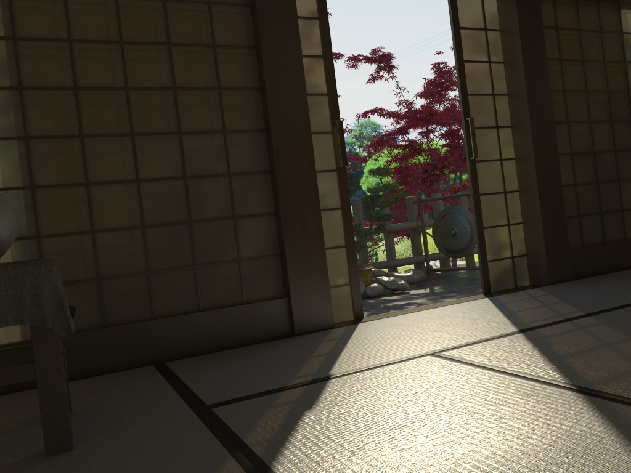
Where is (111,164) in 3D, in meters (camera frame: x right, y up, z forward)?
(-1.08, 0.38, 2.90)

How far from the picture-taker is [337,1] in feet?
34.4

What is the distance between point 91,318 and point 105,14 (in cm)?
162

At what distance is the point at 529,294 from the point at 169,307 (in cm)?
235

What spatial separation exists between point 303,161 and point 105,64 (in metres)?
1.20

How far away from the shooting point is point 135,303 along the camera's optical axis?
9.56 ft

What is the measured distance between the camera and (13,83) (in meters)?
2.73

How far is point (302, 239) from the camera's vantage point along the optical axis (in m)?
3.24

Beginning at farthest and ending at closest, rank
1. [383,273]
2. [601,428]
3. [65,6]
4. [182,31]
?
[383,273], [182,31], [65,6], [601,428]

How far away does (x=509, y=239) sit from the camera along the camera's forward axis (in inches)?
164

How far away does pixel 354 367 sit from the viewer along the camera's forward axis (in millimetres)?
2272

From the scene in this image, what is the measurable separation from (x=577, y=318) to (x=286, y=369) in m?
1.49

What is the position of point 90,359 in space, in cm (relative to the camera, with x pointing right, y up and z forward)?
(-114, -62, 277)

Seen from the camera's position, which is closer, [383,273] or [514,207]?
[514,207]

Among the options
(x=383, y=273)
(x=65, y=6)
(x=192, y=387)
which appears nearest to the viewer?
(x=192, y=387)

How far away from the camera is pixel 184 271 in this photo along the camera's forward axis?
3.03 m

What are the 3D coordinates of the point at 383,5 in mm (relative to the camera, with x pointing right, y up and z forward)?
(1326, 4493, 10639)

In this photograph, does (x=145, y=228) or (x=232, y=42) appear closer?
(x=145, y=228)

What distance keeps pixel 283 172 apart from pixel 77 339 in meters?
1.42

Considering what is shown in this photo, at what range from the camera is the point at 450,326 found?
289 centimetres

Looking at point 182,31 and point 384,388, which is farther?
point 182,31

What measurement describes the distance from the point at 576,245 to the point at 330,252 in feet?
6.92

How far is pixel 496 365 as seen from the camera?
2.05 metres
